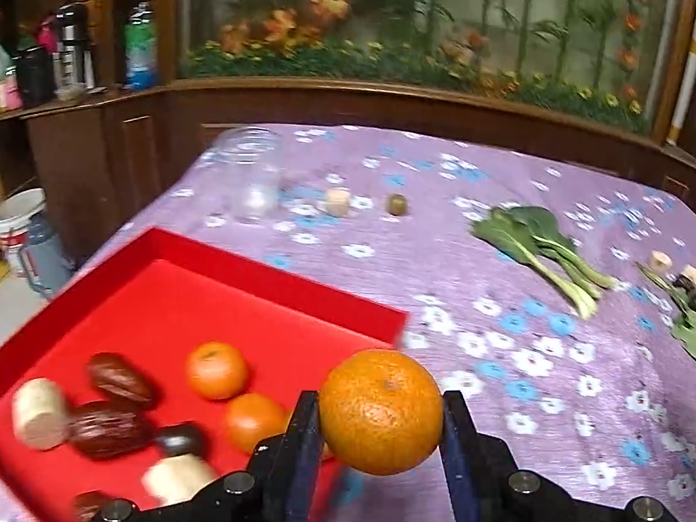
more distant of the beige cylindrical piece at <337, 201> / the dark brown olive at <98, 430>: The beige cylindrical piece.
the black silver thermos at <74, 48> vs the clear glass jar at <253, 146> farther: The black silver thermos.
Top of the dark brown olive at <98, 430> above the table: 1.3 in.
